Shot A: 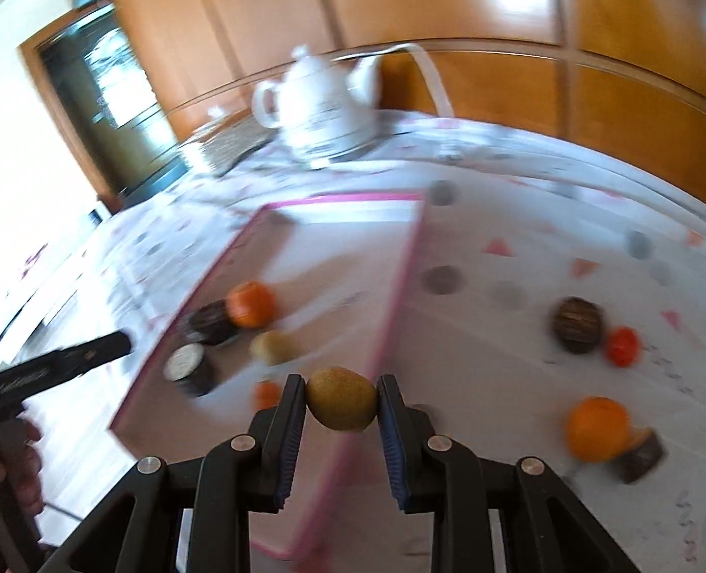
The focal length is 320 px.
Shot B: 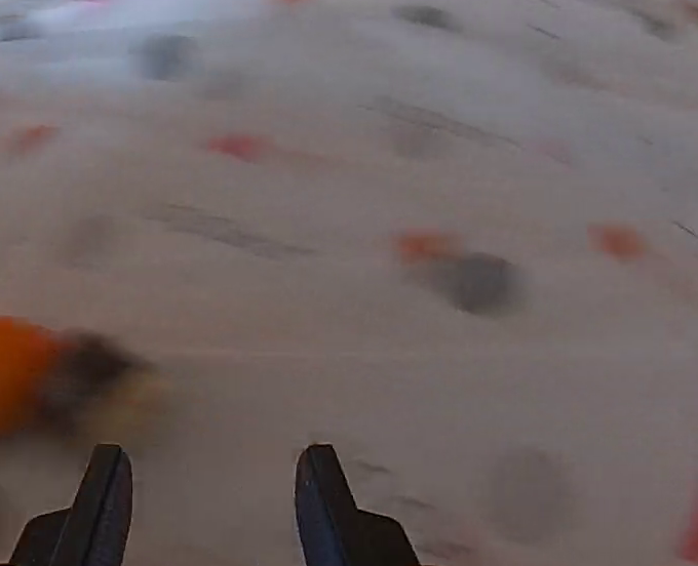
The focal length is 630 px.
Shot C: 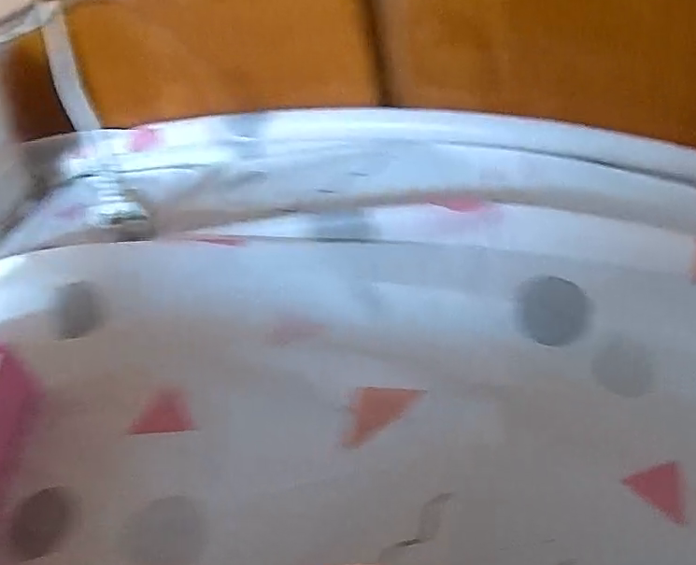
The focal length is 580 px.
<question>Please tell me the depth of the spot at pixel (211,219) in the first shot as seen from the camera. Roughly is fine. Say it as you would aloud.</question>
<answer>forty-three centimetres</answer>
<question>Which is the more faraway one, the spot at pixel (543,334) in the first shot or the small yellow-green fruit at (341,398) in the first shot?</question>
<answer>the spot at pixel (543,334) in the first shot</answer>
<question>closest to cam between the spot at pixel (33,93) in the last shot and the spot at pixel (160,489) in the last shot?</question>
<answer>the spot at pixel (160,489) in the last shot</answer>
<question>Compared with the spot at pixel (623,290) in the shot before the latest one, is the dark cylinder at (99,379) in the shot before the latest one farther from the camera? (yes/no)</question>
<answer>no</answer>
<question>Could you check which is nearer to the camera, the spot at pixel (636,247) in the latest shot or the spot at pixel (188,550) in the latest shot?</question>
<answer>the spot at pixel (188,550) in the latest shot</answer>
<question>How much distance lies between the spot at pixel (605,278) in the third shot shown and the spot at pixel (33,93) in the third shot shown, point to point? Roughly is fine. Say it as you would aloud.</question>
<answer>forty-eight centimetres</answer>
